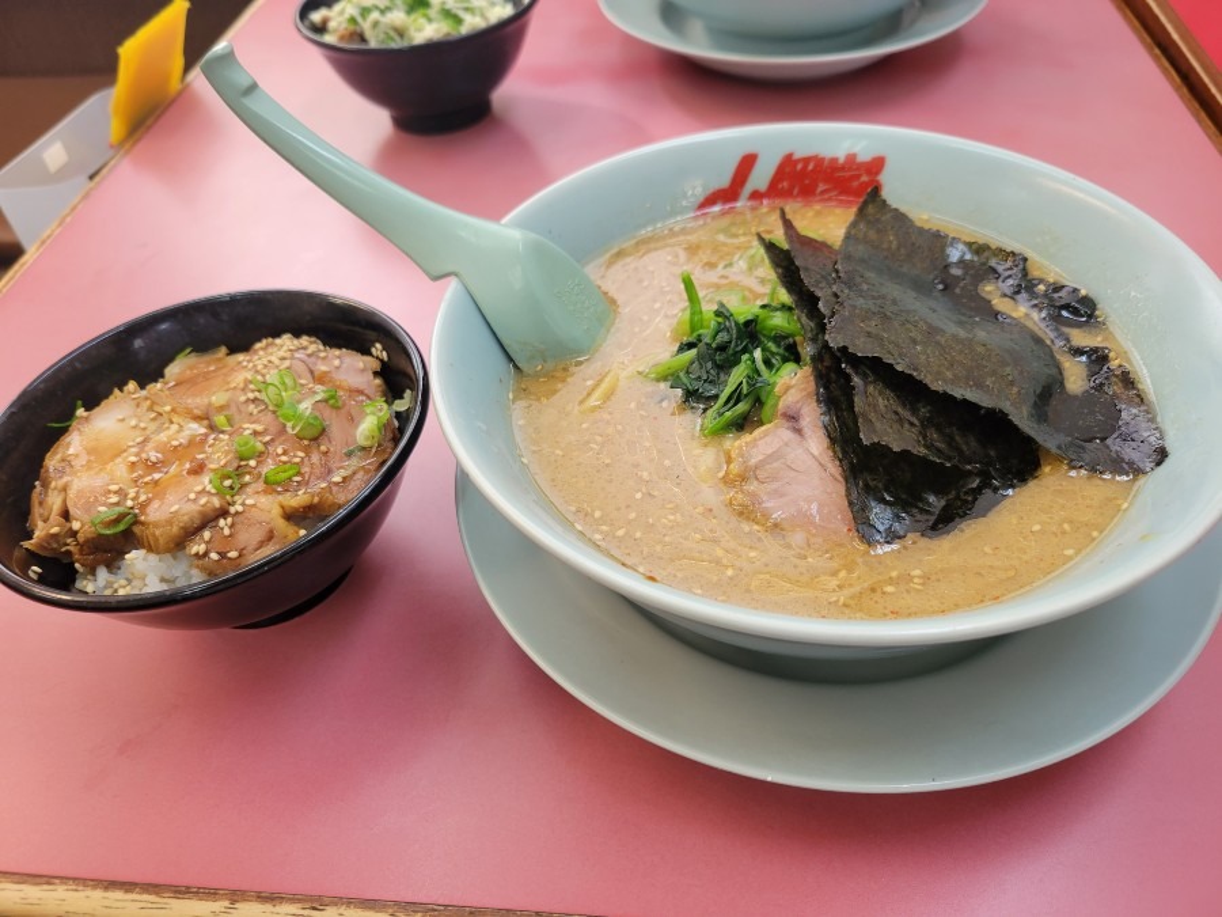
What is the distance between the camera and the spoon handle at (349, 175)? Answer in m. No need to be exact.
0.36 meters
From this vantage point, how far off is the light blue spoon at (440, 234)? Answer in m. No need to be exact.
0.36 meters
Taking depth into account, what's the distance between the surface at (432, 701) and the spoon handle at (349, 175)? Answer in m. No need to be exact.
0.16 meters
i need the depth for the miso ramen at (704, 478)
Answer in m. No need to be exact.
0.34 meters
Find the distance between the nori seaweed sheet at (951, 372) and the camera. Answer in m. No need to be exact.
0.33 meters
